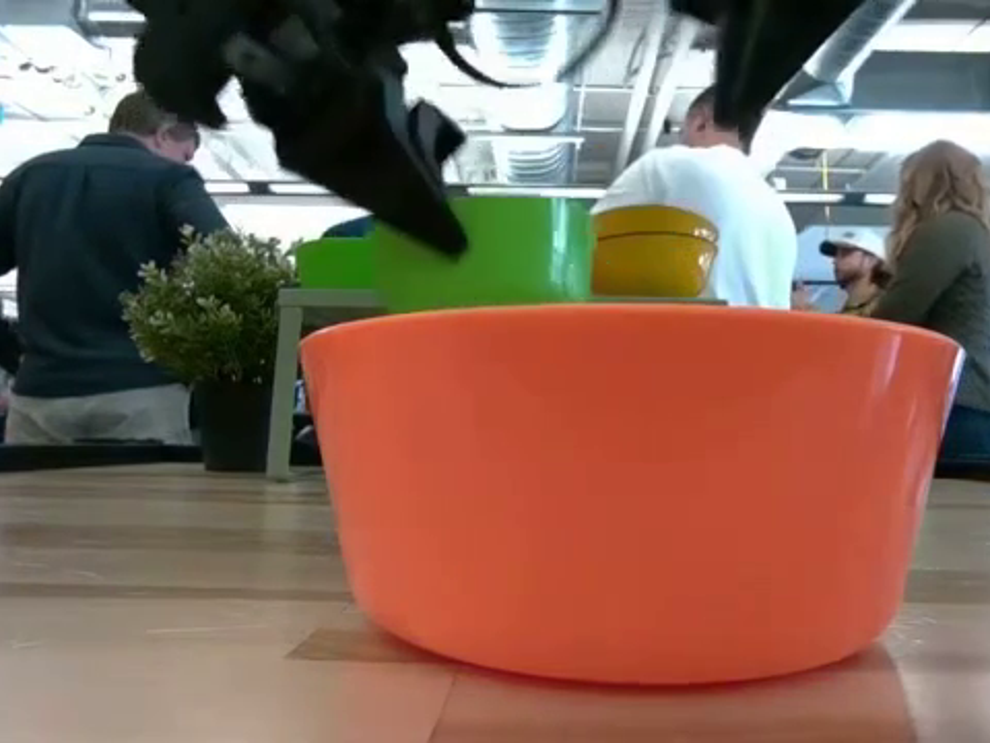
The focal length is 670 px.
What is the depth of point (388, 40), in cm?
31.2
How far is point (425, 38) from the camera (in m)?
0.332
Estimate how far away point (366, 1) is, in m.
0.279
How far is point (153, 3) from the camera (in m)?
0.332
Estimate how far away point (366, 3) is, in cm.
28.1
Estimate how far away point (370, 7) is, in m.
0.284
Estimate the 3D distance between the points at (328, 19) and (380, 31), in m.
0.036
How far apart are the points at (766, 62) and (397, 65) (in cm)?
17.3
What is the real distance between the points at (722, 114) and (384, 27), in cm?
16.9
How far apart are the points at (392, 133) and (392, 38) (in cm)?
6.6
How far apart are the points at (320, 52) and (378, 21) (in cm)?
4.4
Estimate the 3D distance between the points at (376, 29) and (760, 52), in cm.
17.4
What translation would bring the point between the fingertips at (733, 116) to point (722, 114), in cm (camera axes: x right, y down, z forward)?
-0.3, -0.5, 0.9
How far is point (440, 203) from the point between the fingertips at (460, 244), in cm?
2.0
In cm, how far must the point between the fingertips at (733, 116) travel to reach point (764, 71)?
2.7
